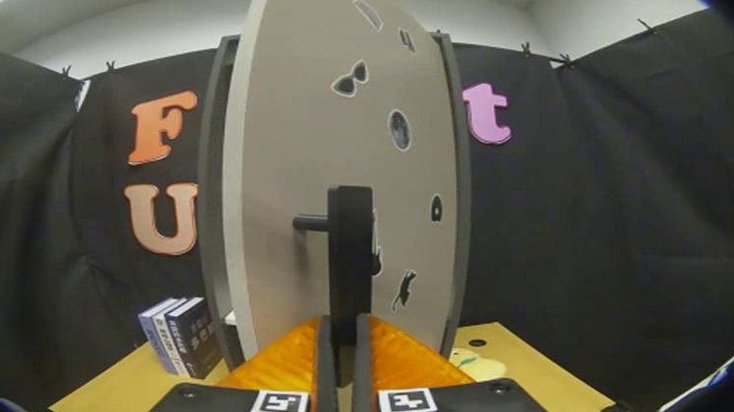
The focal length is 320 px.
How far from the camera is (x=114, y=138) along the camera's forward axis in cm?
89.7

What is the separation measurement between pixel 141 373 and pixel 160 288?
1.376 ft

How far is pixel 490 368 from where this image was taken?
63.9 cm

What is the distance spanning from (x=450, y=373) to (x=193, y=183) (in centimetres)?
101.9

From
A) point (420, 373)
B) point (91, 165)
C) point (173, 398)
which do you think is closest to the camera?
point (173, 398)

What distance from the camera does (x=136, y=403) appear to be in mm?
442

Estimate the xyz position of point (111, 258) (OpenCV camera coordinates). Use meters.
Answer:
(-0.939, 0.220, 0.895)

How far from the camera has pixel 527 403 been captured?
0.190 feet

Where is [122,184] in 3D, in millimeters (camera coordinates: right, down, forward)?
(-874, -96, 907)

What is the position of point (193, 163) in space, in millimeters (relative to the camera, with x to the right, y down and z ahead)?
(-553, -159, 910)

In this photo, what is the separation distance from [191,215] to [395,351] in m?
0.99

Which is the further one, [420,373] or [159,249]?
[159,249]

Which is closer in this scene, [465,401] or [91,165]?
[465,401]

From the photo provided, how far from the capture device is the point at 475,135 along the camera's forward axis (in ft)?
3.29

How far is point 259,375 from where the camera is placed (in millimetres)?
80

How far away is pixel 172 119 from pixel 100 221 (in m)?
0.52

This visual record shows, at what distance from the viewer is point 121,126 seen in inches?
35.36

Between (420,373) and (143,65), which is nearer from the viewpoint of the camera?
(420,373)

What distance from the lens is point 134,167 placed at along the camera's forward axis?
908 mm

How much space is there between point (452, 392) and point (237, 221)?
0.314 ft

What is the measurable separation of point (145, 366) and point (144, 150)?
0.81 m

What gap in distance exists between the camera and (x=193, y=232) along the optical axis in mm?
913

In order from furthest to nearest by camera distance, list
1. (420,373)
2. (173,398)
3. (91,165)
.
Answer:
(91,165), (420,373), (173,398)
